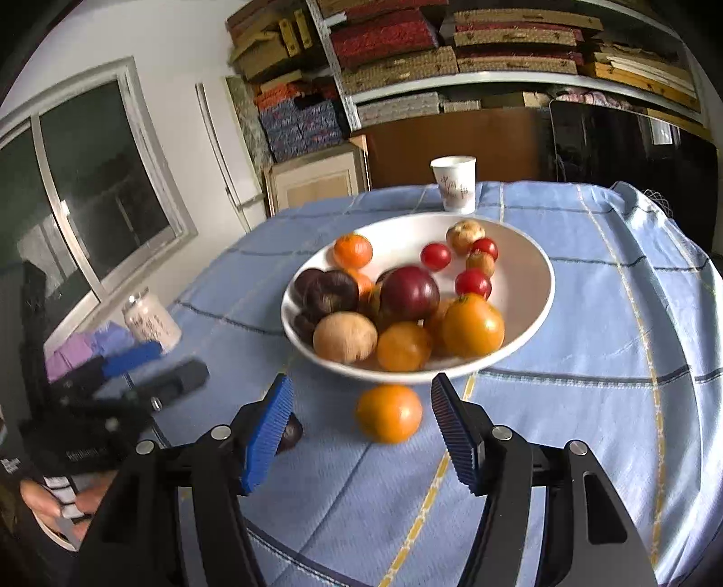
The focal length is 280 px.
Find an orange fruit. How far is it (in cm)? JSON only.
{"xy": [387, 410], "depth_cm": 14.8}
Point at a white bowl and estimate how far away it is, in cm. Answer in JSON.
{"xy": [523, 280], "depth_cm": 22.7}
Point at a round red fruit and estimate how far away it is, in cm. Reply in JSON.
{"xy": [485, 245], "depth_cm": 25.6}
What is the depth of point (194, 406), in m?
0.231
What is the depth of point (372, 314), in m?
0.216
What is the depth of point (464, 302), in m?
0.147
